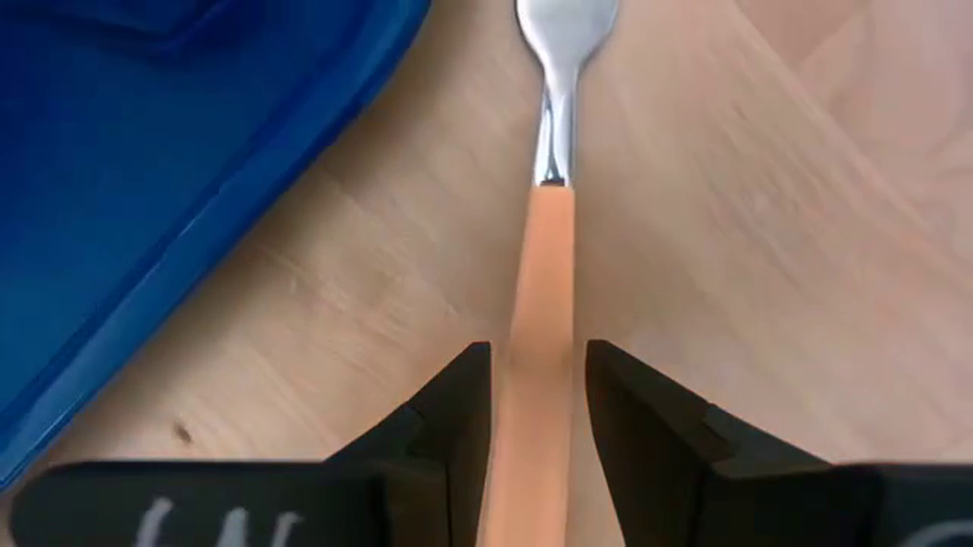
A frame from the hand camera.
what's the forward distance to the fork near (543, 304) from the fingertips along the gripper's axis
approx. 0.006 meters
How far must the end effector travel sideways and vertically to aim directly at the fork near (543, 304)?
right: 0.002 meters, then up: 0.011 meters
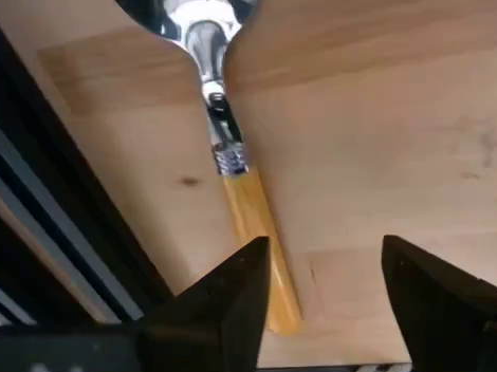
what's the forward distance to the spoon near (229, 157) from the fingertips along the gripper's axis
approx. 0.017 meters
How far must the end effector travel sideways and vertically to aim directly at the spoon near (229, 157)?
left: 0.032 meters, then up: 0.026 meters
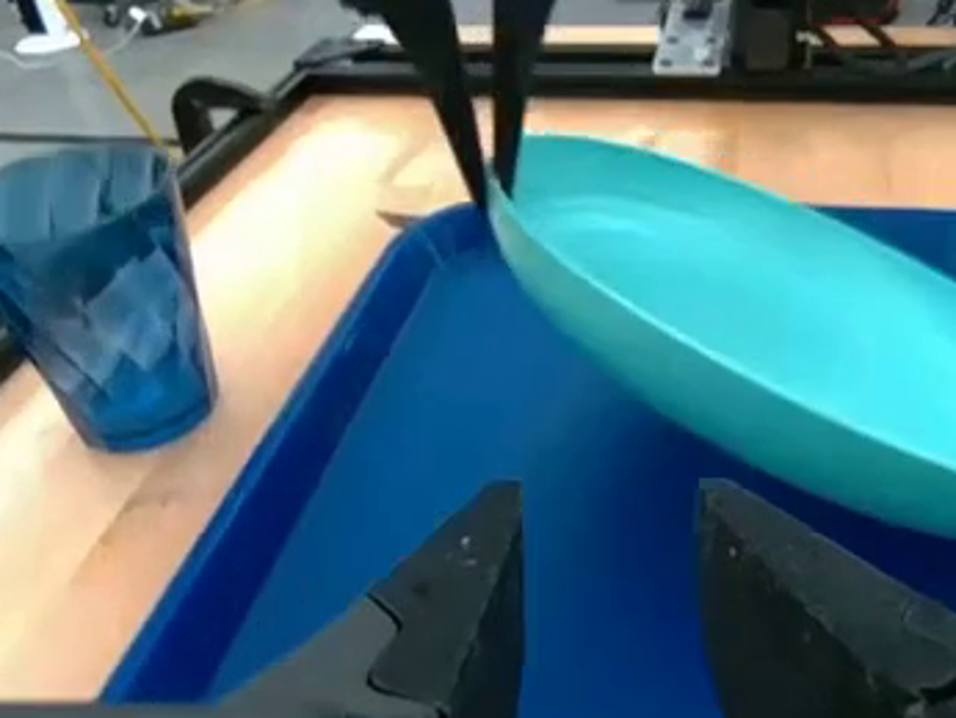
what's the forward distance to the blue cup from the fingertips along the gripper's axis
approx. 0.241 meters
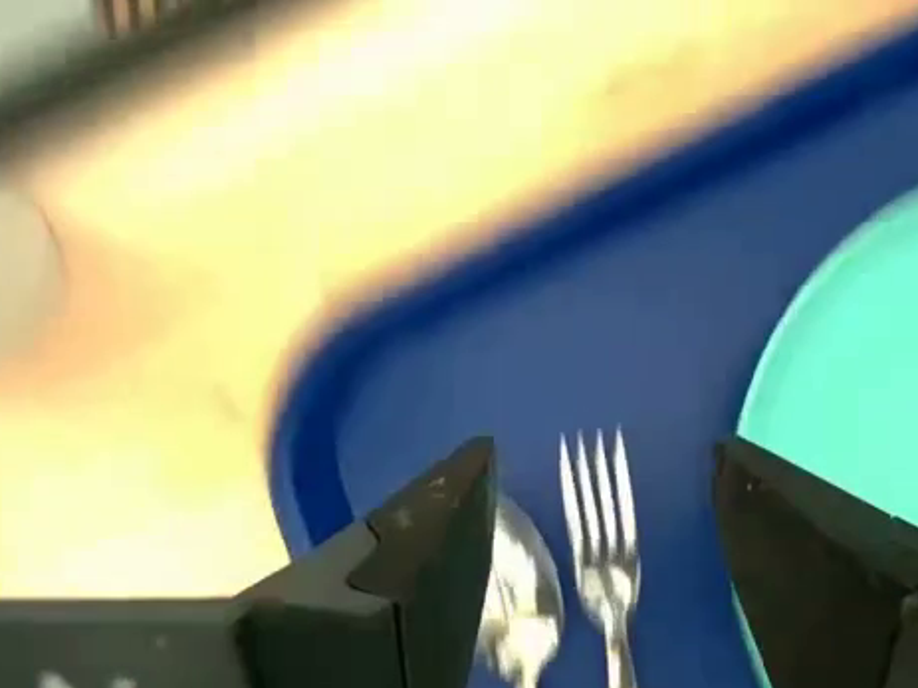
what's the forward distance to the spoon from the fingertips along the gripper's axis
approx. 0.095 meters
